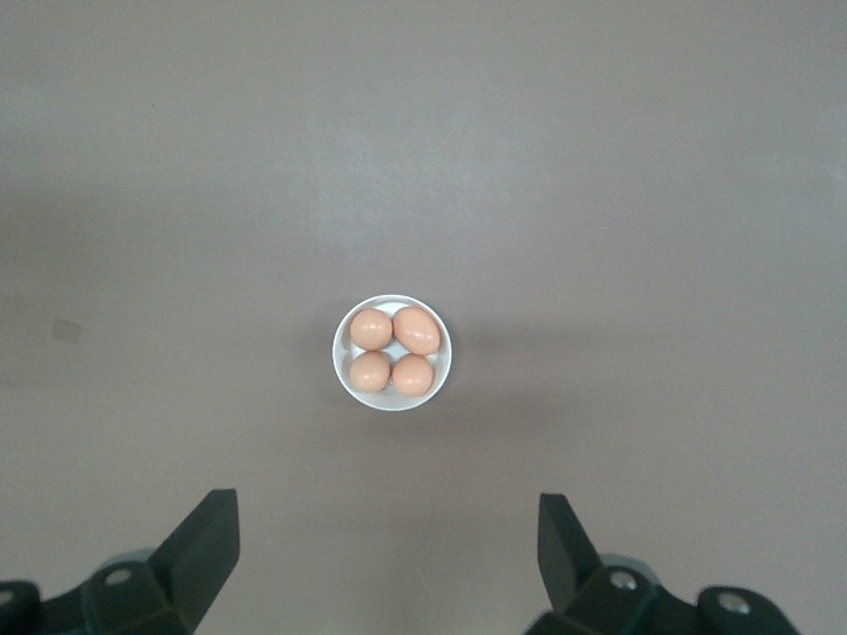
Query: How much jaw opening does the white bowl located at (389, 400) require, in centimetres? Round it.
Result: 12 centimetres.
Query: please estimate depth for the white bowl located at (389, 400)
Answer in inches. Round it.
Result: 21 inches.
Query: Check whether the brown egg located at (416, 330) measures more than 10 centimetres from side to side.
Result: No.
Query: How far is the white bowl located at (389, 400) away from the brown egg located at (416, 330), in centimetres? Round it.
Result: 8 centimetres.
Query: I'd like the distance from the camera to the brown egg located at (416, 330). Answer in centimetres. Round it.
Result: 51 centimetres.
